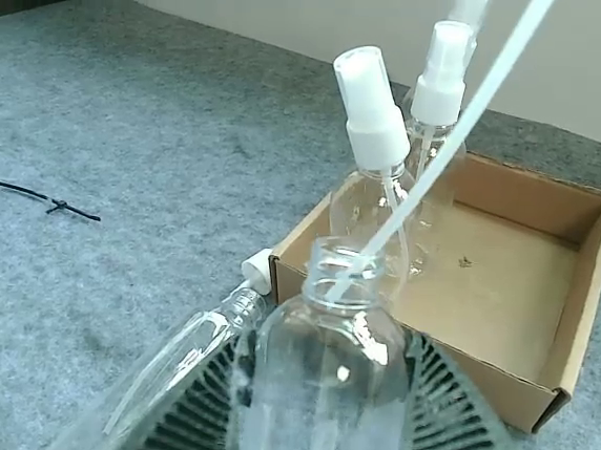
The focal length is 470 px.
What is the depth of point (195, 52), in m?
0.52
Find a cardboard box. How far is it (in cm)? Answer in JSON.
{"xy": [587, 273], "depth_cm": 25.7}
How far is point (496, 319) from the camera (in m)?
0.27
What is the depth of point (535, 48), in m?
0.41
